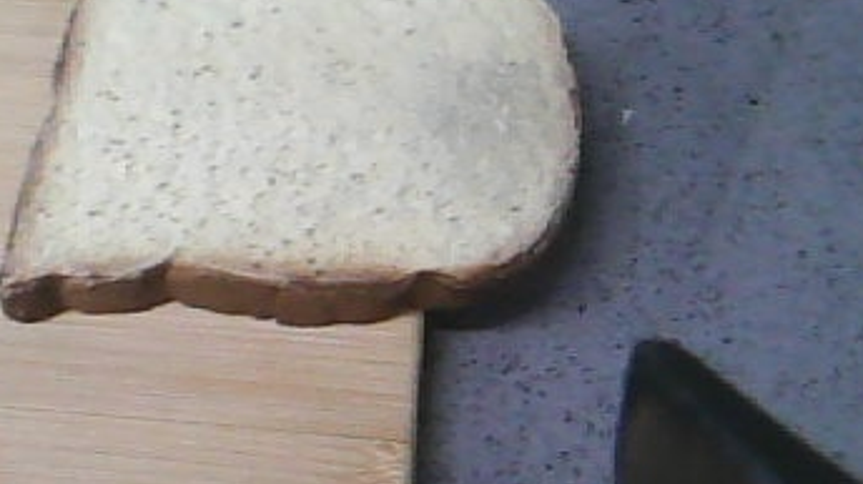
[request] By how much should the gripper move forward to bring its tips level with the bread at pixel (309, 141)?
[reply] Roughly 19.2 cm.
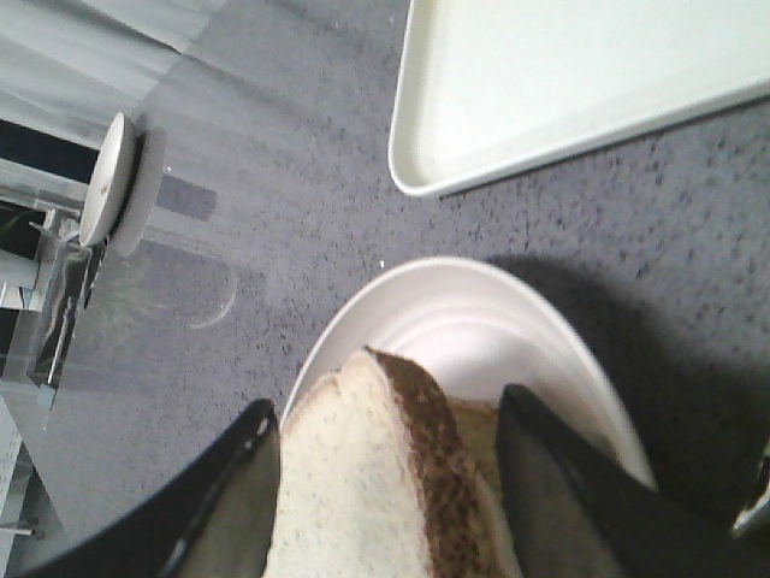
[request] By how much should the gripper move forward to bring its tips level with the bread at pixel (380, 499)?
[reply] Roughly 2.9 cm.
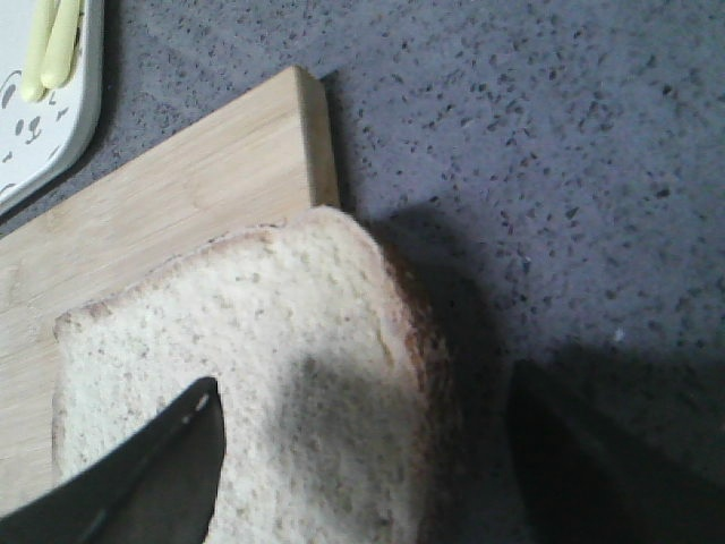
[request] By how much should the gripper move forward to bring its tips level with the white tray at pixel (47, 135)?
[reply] Roughly 22.1 cm.
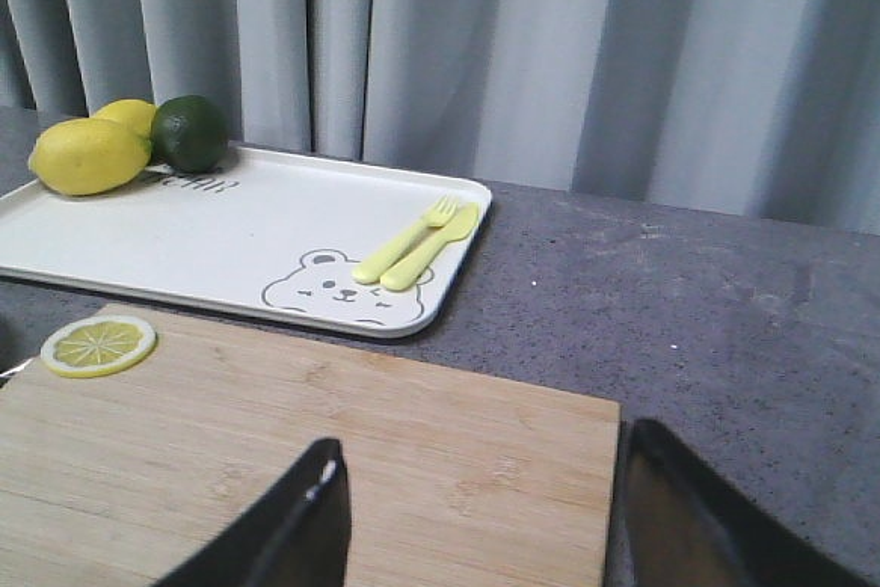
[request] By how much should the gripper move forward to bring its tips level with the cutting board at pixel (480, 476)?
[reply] Roughly 20.9 cm.
